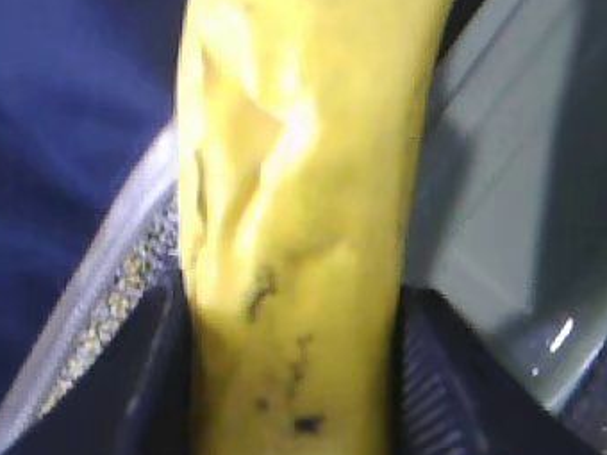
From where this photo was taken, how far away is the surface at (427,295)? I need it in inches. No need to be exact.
Depth: 4 in.
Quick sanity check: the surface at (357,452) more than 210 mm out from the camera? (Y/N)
N
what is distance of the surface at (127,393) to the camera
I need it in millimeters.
It's about 89 mm away.
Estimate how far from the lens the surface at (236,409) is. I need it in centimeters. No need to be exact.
Looks like 10 cm.
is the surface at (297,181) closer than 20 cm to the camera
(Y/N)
Y
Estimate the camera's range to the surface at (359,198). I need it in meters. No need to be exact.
I'd estimate 0.10 m.
